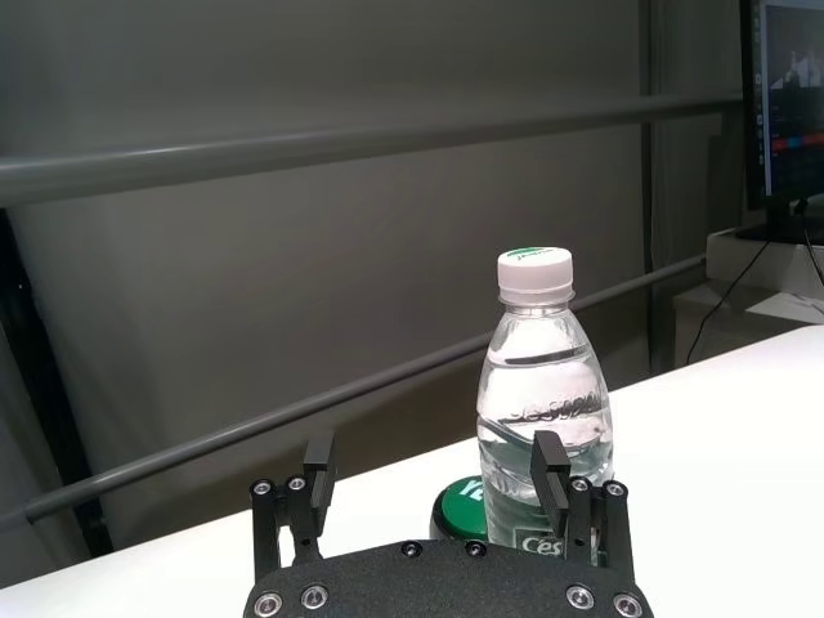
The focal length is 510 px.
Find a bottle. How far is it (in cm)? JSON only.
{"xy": [543, 401], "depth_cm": 19.7}
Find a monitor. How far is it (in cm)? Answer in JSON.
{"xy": [786, 104], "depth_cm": 86.0}
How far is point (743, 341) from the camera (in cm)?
92.9
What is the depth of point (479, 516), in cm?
32.3
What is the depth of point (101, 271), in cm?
68.8
